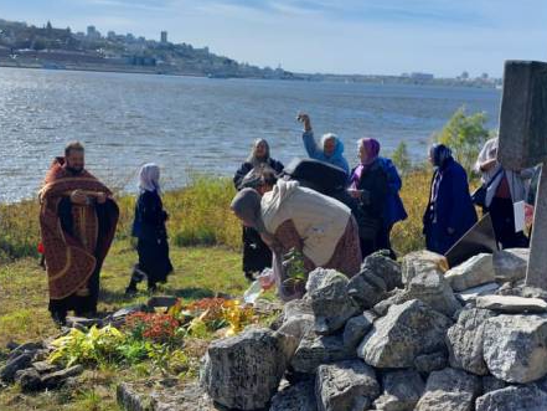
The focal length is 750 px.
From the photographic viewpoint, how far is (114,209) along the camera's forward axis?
8.81 meters

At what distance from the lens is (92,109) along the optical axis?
62.8 m

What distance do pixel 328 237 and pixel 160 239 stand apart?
4.51 meters

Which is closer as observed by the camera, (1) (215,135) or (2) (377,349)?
(2) (377,349)

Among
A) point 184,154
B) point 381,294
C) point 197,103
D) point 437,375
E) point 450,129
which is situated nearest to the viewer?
point 437,375

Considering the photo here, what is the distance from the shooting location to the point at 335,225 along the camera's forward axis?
18.5 feet

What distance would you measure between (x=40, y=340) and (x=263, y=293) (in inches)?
82.1

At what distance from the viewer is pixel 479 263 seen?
164 inches

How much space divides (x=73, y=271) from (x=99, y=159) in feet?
75.4

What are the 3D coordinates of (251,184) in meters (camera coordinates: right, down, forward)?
(-0.26, -0.25, 8.85)

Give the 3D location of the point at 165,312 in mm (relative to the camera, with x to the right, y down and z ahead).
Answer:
(-934, 924, 6473)

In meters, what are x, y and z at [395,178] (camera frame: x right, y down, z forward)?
(1.35, -0.30, 8.33)

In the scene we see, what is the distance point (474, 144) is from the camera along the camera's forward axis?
1988 centimetres

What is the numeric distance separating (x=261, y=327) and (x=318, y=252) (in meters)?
1.43

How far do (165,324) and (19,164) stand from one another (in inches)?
977

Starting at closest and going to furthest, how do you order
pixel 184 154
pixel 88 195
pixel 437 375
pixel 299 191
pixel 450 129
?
pixel 437 375, pixel 299 191, pixel 88 195, pixel 450 129, pixel 184 154

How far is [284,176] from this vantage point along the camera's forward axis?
7.76 meters

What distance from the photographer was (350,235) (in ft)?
19.0

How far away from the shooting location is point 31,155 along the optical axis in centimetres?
3168

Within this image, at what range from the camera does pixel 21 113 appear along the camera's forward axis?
187 feet

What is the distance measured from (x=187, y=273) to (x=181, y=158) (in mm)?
21739

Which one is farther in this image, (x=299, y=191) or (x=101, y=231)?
(x=101, y=231)

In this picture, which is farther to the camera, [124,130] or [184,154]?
[124,130]
